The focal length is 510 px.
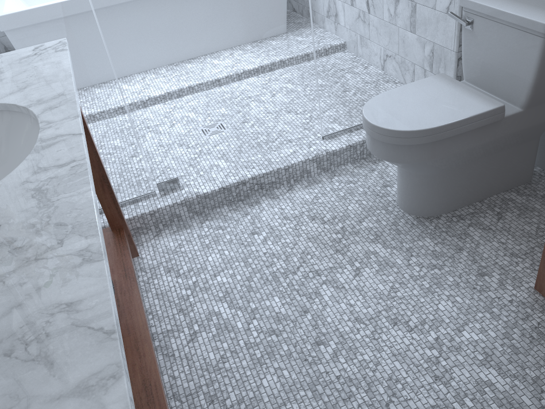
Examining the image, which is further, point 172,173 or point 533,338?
point 172,173

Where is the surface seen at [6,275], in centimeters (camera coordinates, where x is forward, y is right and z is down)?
(75, -39, 11)

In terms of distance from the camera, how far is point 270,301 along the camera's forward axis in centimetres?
182

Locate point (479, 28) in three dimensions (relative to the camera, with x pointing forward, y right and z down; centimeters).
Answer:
(191, 78, -66)

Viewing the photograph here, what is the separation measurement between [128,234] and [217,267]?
39 cm

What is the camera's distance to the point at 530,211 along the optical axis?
2003 mm

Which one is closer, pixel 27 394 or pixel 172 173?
pixel 27 394

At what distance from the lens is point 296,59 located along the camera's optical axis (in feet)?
15.8

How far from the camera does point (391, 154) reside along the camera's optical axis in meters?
1.83

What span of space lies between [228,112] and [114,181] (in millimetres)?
1092

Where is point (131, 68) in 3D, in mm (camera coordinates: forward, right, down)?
(4774, -1318, -1272)

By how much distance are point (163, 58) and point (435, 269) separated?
3.73 metres

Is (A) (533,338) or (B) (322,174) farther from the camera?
(B) (322,174)

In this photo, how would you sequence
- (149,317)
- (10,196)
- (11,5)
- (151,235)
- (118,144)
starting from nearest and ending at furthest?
(10,196) → (149,317) → (151,235) → (118,144) → (11,5)

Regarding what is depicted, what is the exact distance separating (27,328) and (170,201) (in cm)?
157

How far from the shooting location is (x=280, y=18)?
16.6 ft

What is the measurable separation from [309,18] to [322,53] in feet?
2.09

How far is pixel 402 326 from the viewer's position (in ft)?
5.41

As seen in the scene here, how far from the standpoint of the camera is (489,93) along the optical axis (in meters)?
1.98

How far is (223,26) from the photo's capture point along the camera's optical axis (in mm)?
4854

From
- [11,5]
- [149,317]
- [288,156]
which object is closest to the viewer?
[149,317]

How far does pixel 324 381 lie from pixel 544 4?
1483 mm

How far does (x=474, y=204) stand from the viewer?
2086 millimetres
